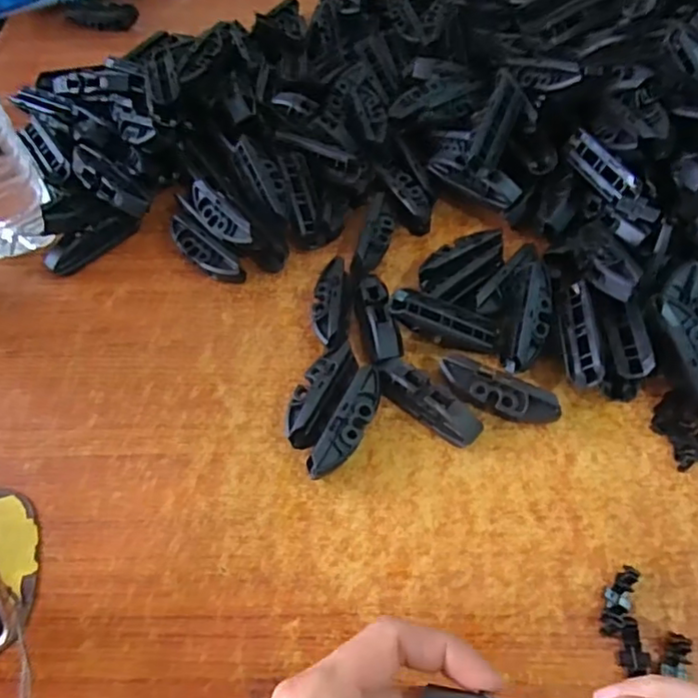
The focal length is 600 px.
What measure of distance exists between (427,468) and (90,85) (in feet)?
1.375

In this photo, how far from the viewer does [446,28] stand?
0.523m

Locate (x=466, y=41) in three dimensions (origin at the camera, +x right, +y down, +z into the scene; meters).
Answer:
(0.101, -0.266, 0.520)

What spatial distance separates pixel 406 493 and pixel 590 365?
12.7 cm

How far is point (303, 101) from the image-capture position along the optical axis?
17.77 inches

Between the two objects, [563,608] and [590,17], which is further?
[590,17]

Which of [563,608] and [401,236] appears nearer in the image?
[563,608]

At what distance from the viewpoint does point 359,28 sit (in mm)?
556

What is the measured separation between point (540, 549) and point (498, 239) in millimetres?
203

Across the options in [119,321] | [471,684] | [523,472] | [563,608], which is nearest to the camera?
[471,684]

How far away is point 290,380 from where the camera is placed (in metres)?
0.370

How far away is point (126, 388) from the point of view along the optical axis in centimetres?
37.0

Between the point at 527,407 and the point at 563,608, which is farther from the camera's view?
the point at 527,407

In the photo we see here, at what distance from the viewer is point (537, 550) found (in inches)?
12.18

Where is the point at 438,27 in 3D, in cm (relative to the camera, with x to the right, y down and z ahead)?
(7.8, -28.0, 52.4)

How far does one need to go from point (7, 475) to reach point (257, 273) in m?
0.196

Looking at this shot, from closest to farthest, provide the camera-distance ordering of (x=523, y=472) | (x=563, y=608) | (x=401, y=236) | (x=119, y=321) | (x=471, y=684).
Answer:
(x=471, y=684) → (x=563, y=608) → (x=523, y=472) → (x=119, y=321) → (x=401, y=236)

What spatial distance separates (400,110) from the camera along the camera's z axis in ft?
1.567

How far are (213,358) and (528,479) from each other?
0.664 feet

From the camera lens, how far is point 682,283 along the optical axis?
35.5 cm

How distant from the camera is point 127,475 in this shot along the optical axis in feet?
1.104

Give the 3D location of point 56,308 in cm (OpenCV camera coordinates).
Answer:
(-19.9, -2.7, 41.0)

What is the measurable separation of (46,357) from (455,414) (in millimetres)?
259
